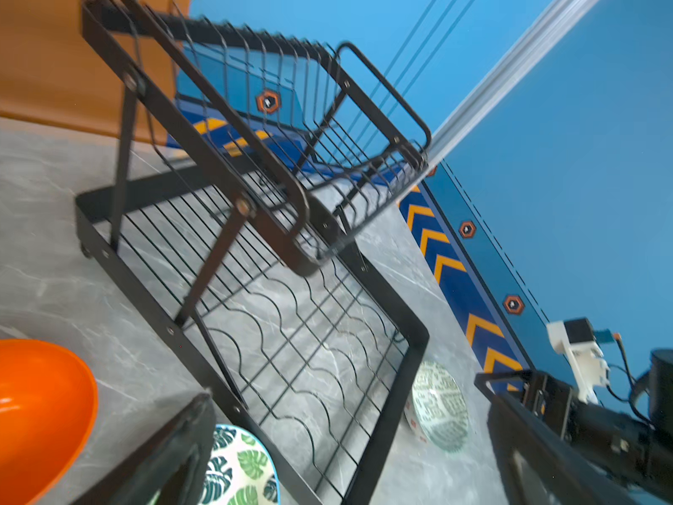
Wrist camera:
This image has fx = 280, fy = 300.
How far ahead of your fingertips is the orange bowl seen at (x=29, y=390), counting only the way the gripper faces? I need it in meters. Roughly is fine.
0.09 m
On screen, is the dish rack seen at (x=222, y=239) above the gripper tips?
Yes
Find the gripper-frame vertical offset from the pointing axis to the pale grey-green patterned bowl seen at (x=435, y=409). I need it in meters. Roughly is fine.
Down by 0.35 m
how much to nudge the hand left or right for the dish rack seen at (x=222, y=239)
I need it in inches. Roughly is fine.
Left by 3 in
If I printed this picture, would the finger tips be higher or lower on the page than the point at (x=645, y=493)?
Higher
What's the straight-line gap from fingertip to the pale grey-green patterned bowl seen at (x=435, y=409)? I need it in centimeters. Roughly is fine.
45 cm
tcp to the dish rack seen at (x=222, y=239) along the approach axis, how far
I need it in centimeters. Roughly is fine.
11 cm
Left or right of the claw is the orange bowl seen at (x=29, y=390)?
Left
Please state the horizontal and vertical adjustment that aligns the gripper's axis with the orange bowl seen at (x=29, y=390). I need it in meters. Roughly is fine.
Left by 0.26 m and down by 0.11 m
